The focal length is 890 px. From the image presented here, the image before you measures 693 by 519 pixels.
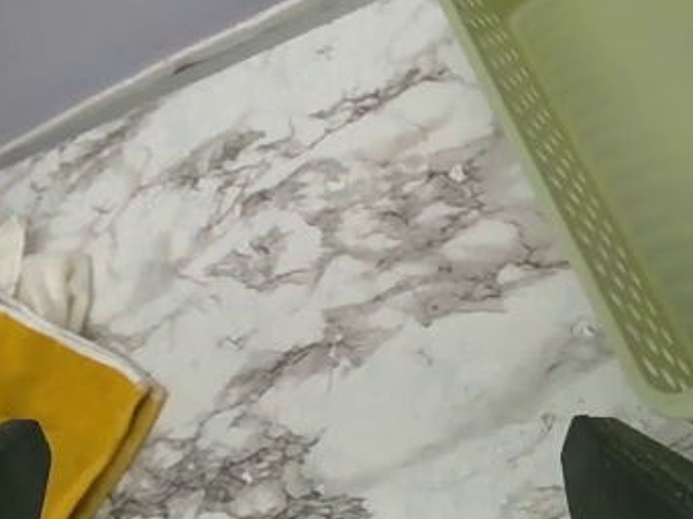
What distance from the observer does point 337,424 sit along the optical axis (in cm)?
46.8

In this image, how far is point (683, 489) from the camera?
10.5cm

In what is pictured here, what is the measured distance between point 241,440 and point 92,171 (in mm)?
315

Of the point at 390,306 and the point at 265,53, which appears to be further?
the point at 265,53

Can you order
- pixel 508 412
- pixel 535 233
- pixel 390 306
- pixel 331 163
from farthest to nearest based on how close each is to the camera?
pixel 331 163 → pixel 390 306 → pixel 535 233 → pixel 508 412

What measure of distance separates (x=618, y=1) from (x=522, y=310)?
166 mm

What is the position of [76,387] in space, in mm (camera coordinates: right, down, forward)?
(-184, 88, 598)

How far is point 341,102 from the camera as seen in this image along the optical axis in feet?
1.848

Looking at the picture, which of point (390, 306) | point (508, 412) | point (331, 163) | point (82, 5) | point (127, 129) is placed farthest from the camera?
point (127, 129)

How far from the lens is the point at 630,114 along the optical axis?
0.424m

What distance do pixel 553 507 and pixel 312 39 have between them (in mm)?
361

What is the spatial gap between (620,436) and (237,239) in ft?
1.527

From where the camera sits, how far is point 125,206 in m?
0.677

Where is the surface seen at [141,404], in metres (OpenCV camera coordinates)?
(-0.133, 0.094, 0.569)

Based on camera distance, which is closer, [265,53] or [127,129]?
[265,53]

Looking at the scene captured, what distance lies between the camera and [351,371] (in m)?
0.476

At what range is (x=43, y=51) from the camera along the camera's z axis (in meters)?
0.731

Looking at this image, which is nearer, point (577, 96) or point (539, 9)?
point (577, 96)

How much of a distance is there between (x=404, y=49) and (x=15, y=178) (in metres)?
0.431

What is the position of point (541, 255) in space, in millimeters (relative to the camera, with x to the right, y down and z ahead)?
(94, -1, 429)

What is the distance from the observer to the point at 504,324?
42.7cm

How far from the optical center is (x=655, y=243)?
15.36 inches

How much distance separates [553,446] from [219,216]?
299mm
